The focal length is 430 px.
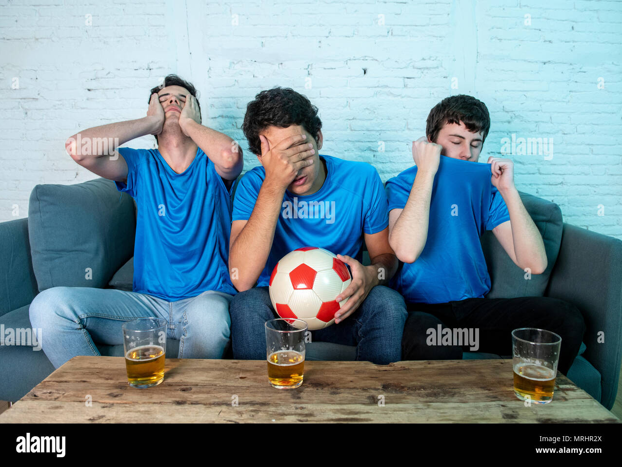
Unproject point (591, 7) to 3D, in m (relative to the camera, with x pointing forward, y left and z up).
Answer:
(2.55, -1.68, 1.35)

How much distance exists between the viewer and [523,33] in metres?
2.56

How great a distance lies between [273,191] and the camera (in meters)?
1.60

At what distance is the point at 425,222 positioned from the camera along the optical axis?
1.67 m

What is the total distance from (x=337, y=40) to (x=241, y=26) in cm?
58

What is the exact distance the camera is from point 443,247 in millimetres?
1826

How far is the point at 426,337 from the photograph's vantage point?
58.6 inches

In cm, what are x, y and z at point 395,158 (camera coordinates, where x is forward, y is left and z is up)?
(266, -53, 47)

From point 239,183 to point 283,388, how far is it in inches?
40.8

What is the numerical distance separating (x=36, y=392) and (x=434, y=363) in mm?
1036

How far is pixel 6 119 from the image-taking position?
2703 millimetres

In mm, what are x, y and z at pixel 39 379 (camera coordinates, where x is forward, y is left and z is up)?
(1693, 1084, -581)

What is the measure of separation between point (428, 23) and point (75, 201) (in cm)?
218

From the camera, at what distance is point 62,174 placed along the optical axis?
277 centimetres

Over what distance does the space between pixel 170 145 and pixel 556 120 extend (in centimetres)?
230

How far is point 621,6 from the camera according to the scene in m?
2.55

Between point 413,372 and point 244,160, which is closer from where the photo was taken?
point 413,372

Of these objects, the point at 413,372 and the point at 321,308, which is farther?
the point at 321,308

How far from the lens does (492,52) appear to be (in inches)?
101

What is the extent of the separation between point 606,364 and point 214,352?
4.94 feet

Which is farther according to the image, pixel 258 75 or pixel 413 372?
pixel 258 75

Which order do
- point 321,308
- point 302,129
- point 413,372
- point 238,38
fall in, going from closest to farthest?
point 413,372
point 321,308
point 302,129
point 238,38

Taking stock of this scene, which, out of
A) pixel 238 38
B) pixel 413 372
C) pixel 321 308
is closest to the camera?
pixel 413 372
